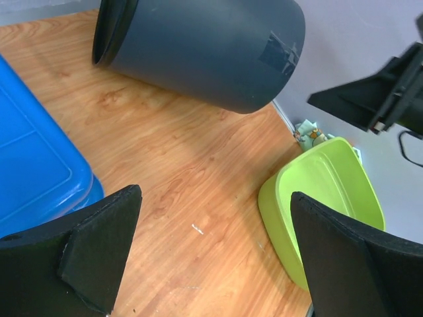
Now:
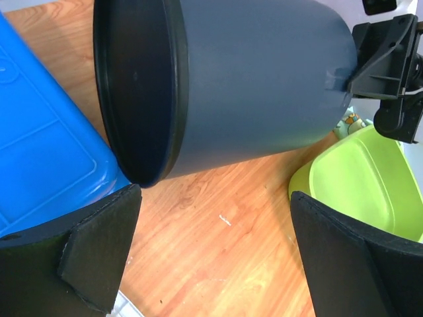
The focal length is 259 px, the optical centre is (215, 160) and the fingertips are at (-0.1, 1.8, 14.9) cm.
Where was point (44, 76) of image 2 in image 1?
[22, 90]
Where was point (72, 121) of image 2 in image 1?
[49, 132]
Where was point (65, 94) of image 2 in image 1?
[42, 107]
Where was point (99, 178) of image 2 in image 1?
[74, 186]
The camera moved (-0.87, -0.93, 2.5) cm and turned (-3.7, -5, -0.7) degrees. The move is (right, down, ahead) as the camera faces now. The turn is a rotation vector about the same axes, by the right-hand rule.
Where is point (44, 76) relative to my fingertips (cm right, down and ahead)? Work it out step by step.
Same point in image 1: (22, 90)
Lens distortion: small
Corrected for the turn = (22, 90) rotated by (3.7, 5, 0.7) degrees = (53, 74)
Shift in x = 53 − 44 = 9 px, too small to triangulate
Depth by eye ≈ 21.9 cm
Right of the camera ≈ -14.7 cm
Down from the camera ≈ -7.3 cm
From the fingertips = (right, down, depth) − fingertips = (-14.7, -7.3, 21.9) − (-0.1, 1.8, 14.9) = (-14.6, -9.1, 7.0) cm
Between the fingers? no
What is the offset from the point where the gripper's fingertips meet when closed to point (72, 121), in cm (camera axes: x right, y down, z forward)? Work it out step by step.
Same point in image 1: (49, 132)
Lens distortion: small
Corrected for the turn = (49, 132) rotated by (3.7, 5, 0.7) degrees = (78, 115)
Shift in x = 78 − 72 = 6 px, too small to triangulate
Depth by eye ≈ 22.1 cm
Right of the camera ≈ -12.4 cm
Down from the camera ≈ -3.4 cm
From the fingertips = (right, down, depth) − fingertips = (-12.4, -3.4, 22.1) − (-0.1, 1.8, 14.9) = (-12.3, -5.2, 7.2) cm
Between the fingers? no
